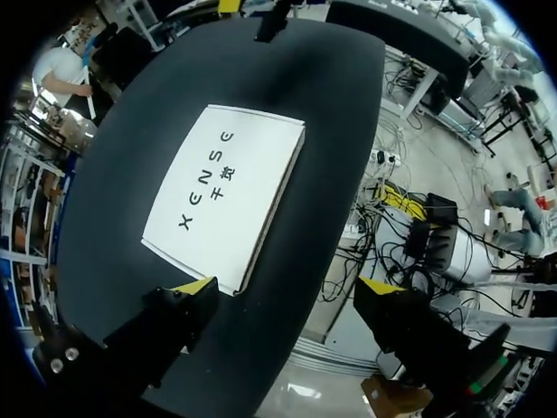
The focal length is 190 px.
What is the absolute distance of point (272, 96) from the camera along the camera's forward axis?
0.878ft

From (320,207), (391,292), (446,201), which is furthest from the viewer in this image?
(446,201)

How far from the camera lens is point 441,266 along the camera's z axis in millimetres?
603

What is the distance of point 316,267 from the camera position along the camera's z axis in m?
0.204

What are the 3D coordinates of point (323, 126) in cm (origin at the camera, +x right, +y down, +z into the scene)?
(6.2, -11.6, 24.4)

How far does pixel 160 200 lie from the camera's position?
0.651ft

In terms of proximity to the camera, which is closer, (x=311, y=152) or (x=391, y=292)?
(x=391, y=292)

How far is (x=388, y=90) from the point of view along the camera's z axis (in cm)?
110.9

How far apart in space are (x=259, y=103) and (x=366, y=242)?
0.841 metres

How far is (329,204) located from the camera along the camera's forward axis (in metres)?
0.218

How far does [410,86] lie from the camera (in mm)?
1042

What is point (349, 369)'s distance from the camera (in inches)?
28.39

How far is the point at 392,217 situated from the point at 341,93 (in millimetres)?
793

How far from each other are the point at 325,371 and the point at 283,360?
3.075 ft

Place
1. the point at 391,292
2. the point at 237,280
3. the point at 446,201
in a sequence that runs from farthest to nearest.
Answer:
the point at 446,201
the point at 237,280
the point at 391,292

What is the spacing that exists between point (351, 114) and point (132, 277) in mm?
425

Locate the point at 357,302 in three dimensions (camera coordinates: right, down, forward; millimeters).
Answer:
(46, 55, 95)

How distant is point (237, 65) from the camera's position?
303 mm

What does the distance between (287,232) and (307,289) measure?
2.75 inches

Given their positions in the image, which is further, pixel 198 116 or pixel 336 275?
pixel 336 275

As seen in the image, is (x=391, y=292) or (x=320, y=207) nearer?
(x=391, y=292)

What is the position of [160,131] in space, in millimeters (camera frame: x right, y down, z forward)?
(-218, -143, 281)
